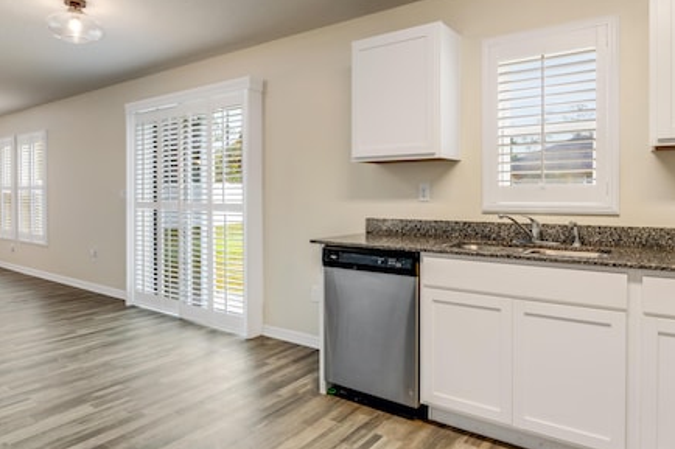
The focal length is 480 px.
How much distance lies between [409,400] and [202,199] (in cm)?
274

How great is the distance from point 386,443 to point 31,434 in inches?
71.5

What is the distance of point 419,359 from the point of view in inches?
103

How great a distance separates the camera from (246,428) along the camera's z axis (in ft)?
8.47

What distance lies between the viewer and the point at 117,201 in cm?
559

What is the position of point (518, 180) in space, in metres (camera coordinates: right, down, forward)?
(1.08, -0.26, 2.78)

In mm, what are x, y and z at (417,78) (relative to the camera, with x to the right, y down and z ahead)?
(481, -878, 2791)

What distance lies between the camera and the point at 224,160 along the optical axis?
4.26m

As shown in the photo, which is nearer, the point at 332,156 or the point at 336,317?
the point at 336,317

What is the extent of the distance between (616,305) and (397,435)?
49.3 inches

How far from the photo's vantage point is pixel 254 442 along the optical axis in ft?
8.01

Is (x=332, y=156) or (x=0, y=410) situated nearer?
(x=0, y=410)

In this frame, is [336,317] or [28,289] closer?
[336,317]

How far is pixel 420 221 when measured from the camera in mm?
3184

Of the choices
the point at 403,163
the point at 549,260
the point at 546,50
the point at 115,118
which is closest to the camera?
the point at 549,260

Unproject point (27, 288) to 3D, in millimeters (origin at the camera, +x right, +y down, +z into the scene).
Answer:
(-3971, 804, 6233)

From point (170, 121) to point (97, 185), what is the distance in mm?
1753

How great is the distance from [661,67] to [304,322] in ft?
9.72

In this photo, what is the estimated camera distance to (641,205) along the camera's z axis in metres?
2.44

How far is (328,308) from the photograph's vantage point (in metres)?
2.93

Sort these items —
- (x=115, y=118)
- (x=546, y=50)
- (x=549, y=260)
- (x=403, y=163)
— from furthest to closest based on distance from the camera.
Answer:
(x=115, y=118)
(x=403, y=163)
(x=546, y=50)
(x=549, y=260)

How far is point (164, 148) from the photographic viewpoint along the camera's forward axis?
15.9 feet

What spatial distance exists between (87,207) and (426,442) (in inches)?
206
